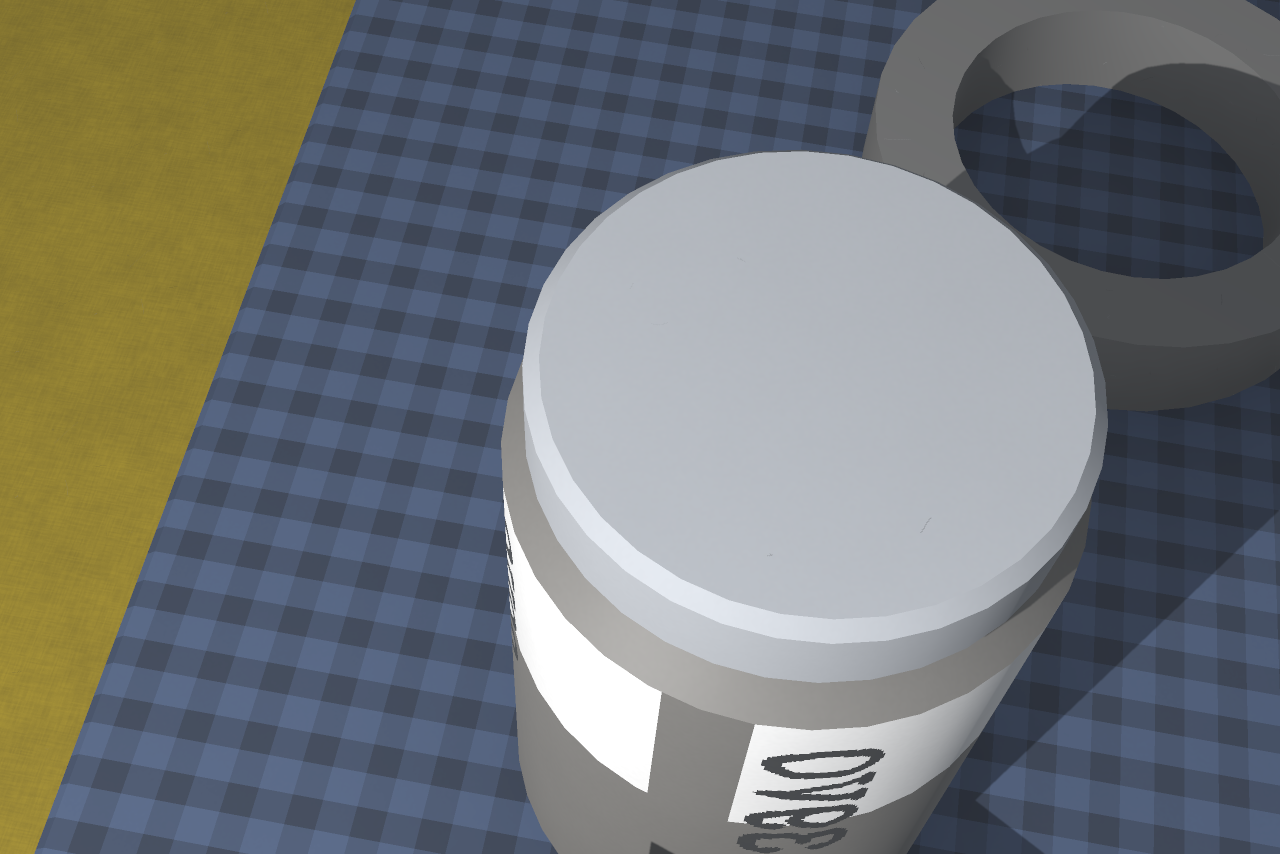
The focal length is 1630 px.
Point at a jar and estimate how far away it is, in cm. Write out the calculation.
Pixel: (785, 505)
Edges: (504, 502), (1091, 502)
Size in pixels = 1091 - 504 = 587 px
Real size: about 7.1 cm
Distance = focal length * real size / size in pixels = 1630 * 7.1 / 587 = 19.7 cm
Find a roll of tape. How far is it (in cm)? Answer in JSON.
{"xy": [1159, 65], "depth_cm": 38.1}
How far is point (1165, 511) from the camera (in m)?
0.331
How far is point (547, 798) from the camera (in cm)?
26.6
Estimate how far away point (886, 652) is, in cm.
18.1
